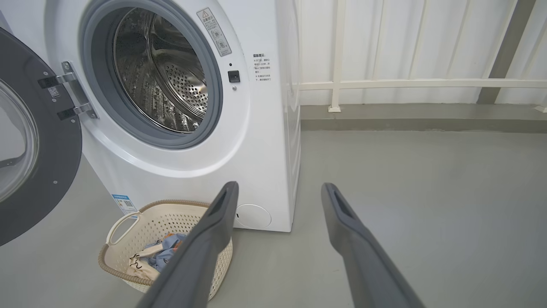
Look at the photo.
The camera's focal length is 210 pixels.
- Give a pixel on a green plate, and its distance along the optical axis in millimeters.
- Can't see any green plate.
